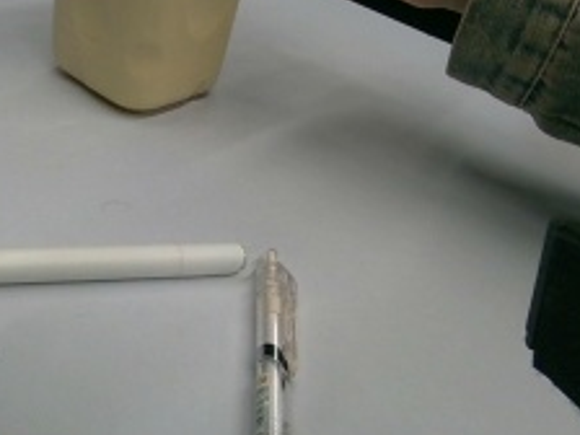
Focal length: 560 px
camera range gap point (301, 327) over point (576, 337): 140 mm
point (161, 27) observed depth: 273 mm
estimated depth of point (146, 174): 268 mm
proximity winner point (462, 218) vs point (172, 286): point (172, 286)
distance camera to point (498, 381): 238 mm
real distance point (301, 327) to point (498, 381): 81 mm
